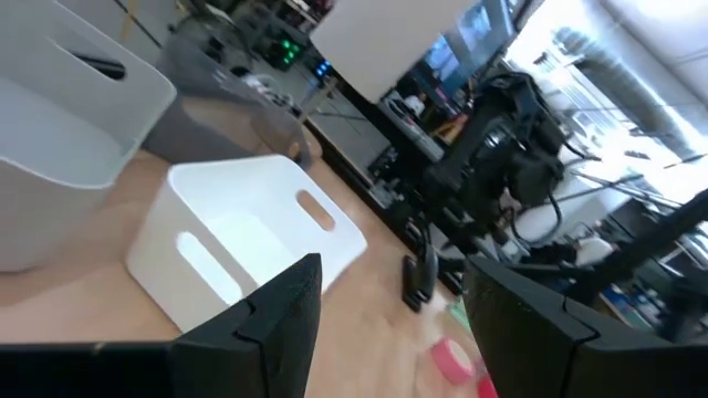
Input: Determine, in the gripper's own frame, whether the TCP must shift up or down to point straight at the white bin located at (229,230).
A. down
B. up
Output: A. down
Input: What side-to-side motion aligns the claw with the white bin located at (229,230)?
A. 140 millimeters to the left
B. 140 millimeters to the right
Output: A. 140 millimeters to the left
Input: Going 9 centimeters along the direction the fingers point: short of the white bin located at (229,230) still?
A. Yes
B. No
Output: A. Yes
